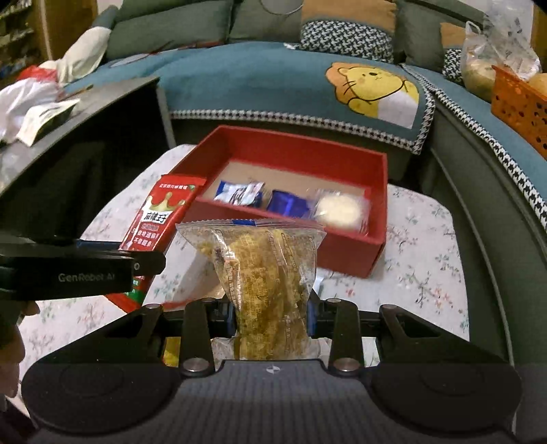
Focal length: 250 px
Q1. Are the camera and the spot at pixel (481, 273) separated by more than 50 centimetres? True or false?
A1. false

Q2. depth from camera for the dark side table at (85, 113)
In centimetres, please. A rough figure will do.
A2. 38 centimetres

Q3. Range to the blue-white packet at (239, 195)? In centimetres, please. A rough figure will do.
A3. 33 centimetres

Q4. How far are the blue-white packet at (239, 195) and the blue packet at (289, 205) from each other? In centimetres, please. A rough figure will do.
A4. 7 centimetres

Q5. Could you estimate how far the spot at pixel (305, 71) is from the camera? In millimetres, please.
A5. 501 millimetres

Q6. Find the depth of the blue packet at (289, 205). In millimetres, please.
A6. 341 millimetres

